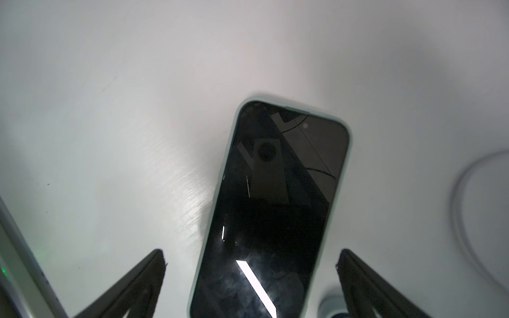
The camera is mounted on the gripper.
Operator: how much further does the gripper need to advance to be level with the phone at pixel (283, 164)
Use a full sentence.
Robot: Measured along the approach axis, the fingertips are short of the phone at pixel (283, 164) by 0.039 meters.
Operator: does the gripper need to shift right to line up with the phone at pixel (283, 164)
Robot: Yes.
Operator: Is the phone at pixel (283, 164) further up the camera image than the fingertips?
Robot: Yes.
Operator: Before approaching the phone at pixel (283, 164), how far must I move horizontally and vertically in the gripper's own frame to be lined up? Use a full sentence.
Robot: In the gripper's frame, pointing the fingers straight at the phone at pixel (283, 164) calls for a shift of 0.021 meters to the right and 0.032 meters up.
